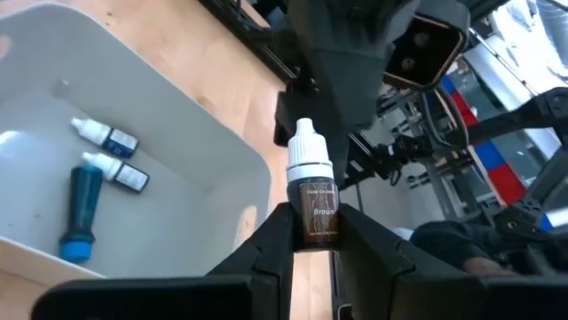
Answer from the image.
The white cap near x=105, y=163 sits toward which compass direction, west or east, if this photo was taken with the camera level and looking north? West
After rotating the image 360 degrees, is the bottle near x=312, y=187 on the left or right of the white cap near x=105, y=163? Right
